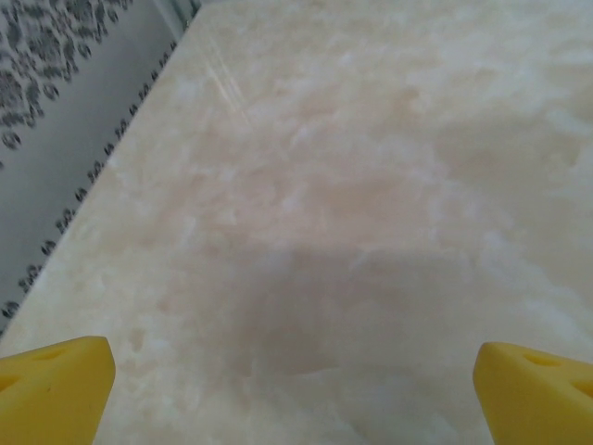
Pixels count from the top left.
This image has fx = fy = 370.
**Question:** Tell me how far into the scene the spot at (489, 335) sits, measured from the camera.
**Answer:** 156 millimetres

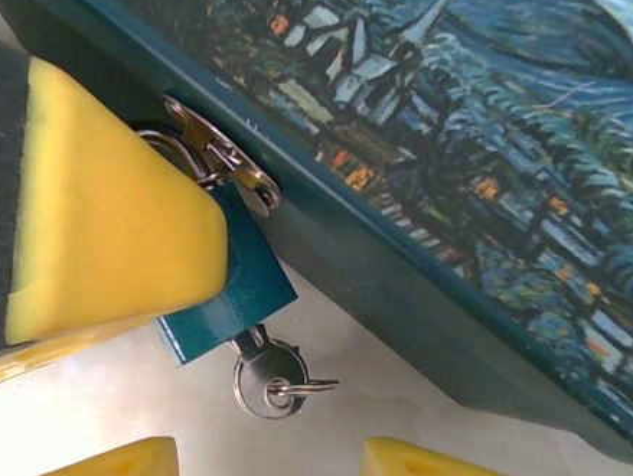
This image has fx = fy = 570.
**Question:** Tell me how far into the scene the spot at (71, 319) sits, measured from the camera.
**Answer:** 62 millimetres

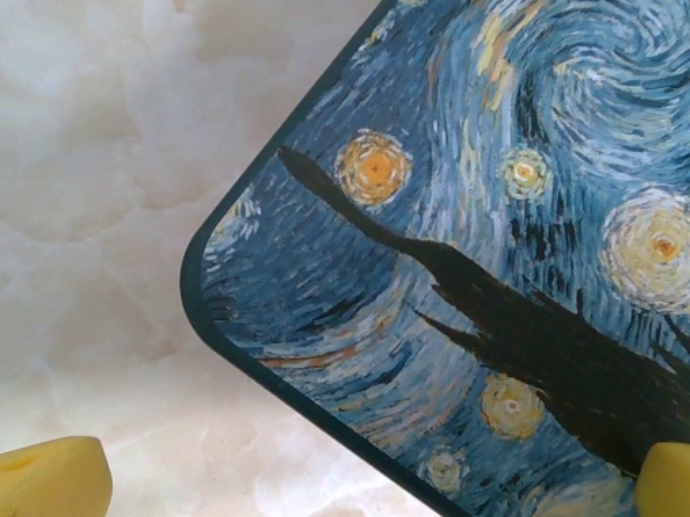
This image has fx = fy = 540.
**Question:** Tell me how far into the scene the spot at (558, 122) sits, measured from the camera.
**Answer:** 95 millimetres

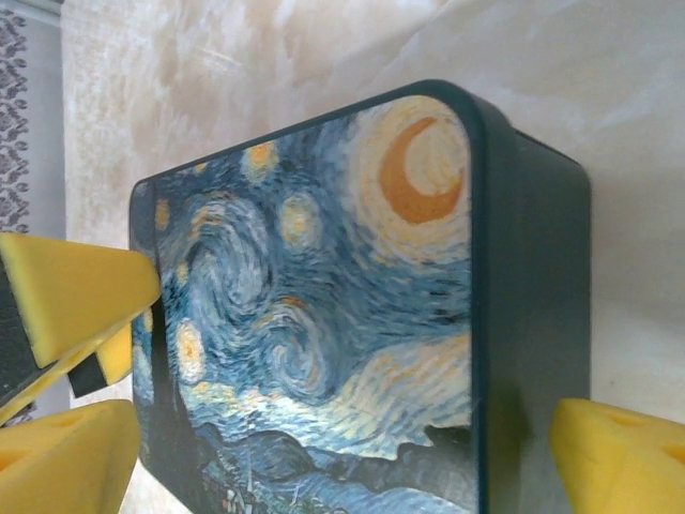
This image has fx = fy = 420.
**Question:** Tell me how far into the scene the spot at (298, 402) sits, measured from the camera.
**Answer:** 109 millimetres

